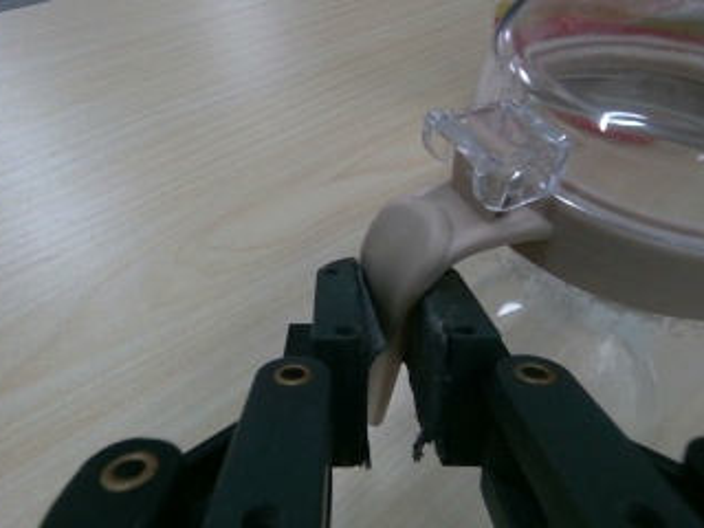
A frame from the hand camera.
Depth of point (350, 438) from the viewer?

7.7 centimetres.

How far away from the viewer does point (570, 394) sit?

6.5 centimetres.

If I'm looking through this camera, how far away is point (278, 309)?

18.1 centimetres.

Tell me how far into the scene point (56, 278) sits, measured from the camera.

19.0 centimetres.

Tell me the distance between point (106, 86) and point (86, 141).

6.0 centimetres.

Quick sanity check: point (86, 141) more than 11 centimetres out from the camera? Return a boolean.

True

